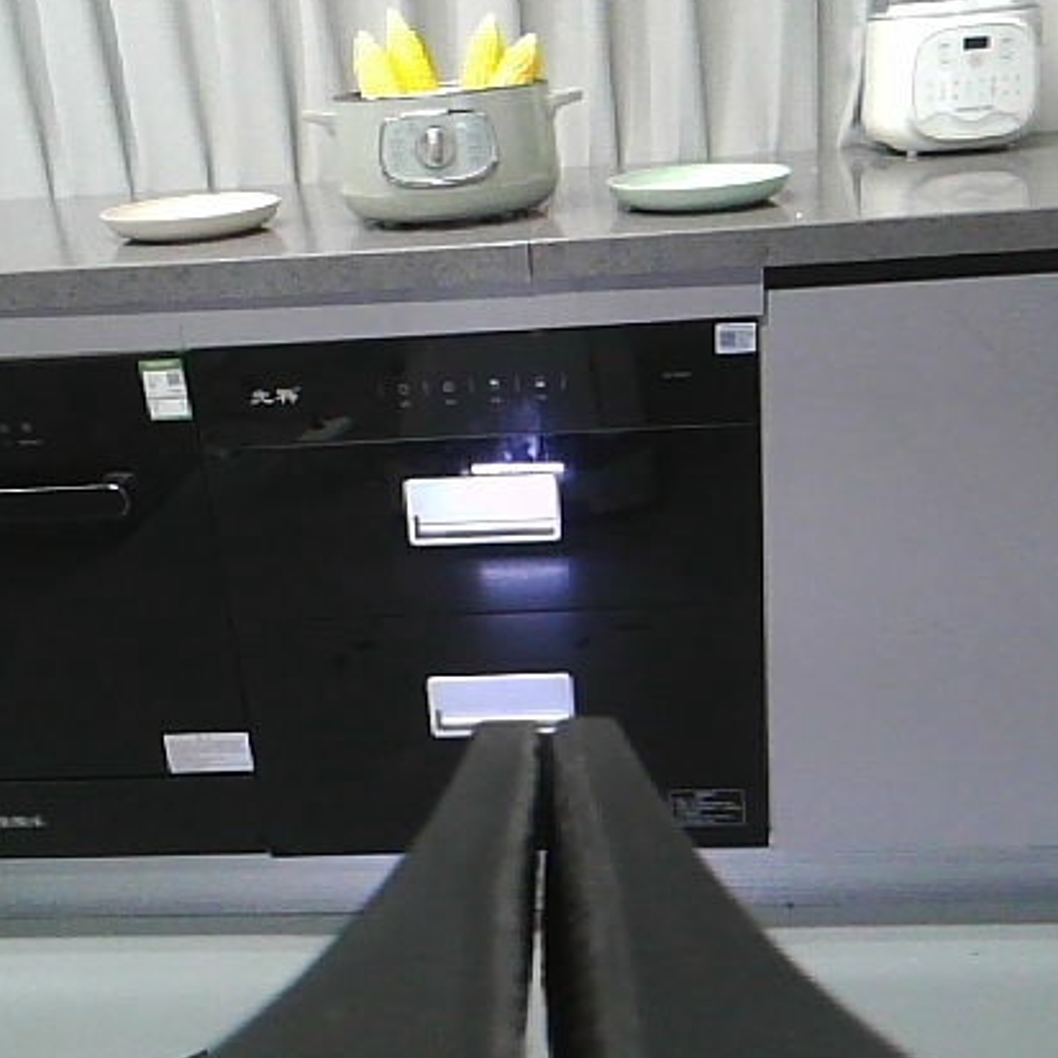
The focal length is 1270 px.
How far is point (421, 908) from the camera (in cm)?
8.4
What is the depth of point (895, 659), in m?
1.380
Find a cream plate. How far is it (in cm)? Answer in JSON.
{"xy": [193, 216], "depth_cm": 134.7}
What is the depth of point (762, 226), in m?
1.223
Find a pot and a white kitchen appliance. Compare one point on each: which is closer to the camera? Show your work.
Pot: at (454, 152), depth ≈ 138.5 cm
White kitchen appliance: at (949, 62), depth ≈ 156.7 cm
Depths: 138.5 < 156.7
Closer: pot
